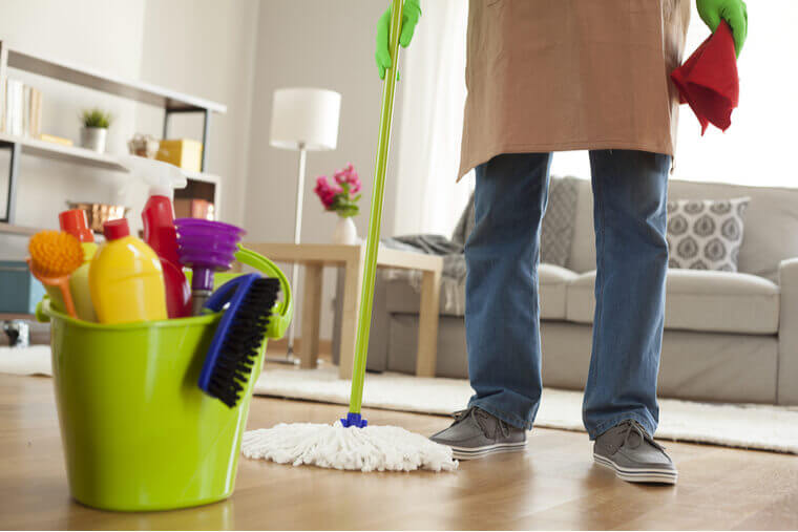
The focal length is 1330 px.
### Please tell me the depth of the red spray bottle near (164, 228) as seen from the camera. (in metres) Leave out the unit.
1.93

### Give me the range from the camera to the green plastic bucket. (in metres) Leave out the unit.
1.81

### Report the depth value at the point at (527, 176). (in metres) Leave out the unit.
2.61

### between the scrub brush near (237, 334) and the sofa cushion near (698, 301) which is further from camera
sofa cushion

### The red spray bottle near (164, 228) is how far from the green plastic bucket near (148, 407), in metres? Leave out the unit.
0.28

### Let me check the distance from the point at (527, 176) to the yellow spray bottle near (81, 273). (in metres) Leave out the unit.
1.05

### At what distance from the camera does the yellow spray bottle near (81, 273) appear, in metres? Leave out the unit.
1.84

